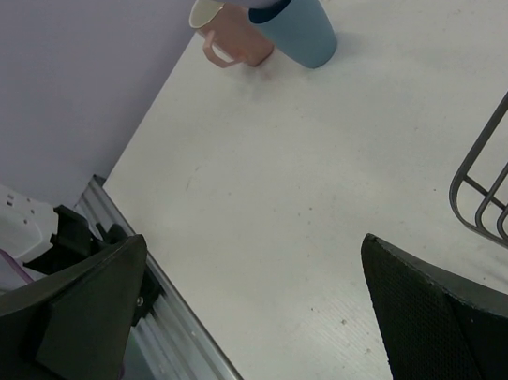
how far do I still have to push forward to be even with the pink mug
about 39.5cm
Looking down from my wrist, is the pink mug off to my left? Return a boolean.
true
Determine if the end effector, advanced 60cm along its pointing direction, would still be short of the light blue cup. Return a boolean.
false
how much do we shift the wrist sideways to center the fingers on the light blue cup
right by 4.7cm
